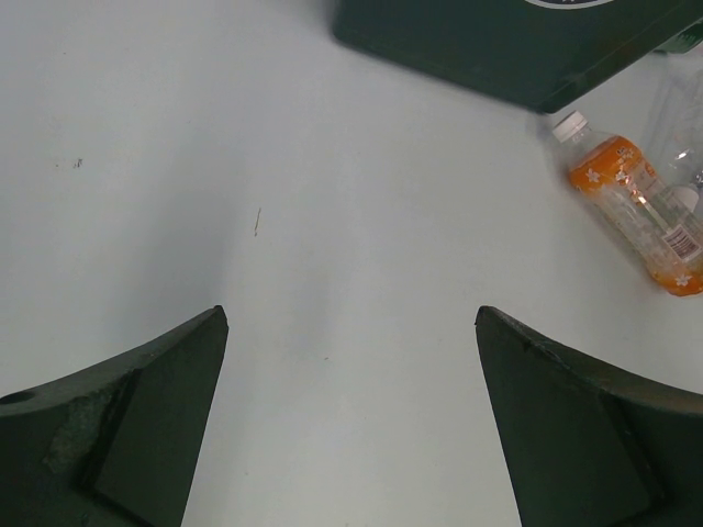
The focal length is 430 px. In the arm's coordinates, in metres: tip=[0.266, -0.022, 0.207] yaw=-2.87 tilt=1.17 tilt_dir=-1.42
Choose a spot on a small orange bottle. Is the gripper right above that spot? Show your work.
Small orange bottle: at (606, 167)
Going straight down, the gripper lands at: (283, 356)
Error right in the picture ≈ 0.295 m
Error up in the picture ≈ 0.179 m
Picture right, in the arm's axes = (cos(yaw), sin(yaw)) = (cos(-2.87), sin(-2.87)) = (-0.963, -0.268)
Picture up, in the arm's axes = (-sin(yaw), cos(yaw)) = (0.268, -0.963)
Move = error right * picture right + error up * picture up = 0.295 * (-0.963, -0.268) + 0.179 * (0.268, -0.963) = (-0.236, -0.251) m
Goal = tip + move = (0.266, -0.022) + (-0.236, -0.251) = (0.030, -0.273) m
Distance to move = sqrt((-0.236)^2 + (-0.251)^2) = 0.345 m
Lined up (within 0.02 m)? 0.345 >= 0.02, so no
